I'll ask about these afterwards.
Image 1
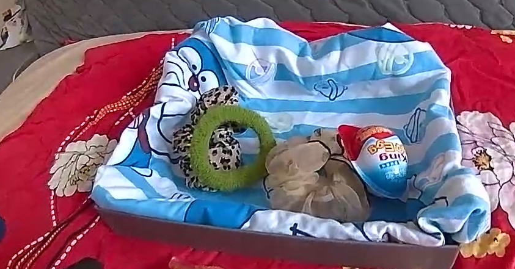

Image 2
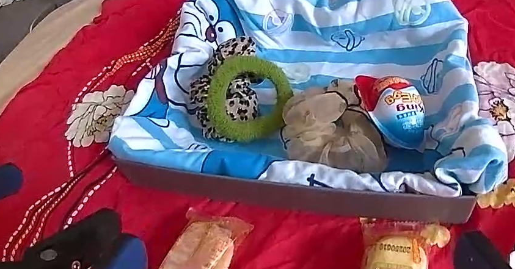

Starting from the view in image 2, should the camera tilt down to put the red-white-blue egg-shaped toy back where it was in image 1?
no
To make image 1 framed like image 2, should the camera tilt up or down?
down
